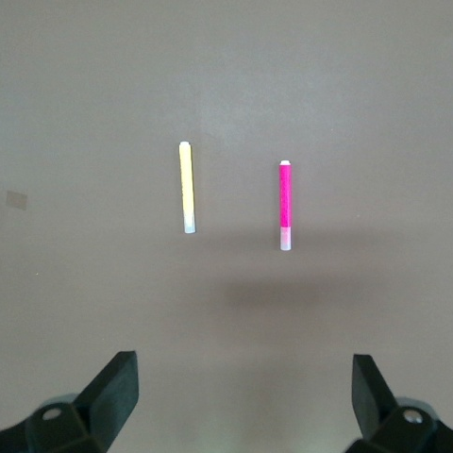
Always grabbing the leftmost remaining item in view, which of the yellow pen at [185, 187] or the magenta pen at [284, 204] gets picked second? the magenta pen
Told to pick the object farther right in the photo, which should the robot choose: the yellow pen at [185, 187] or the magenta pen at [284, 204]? the magenta pen
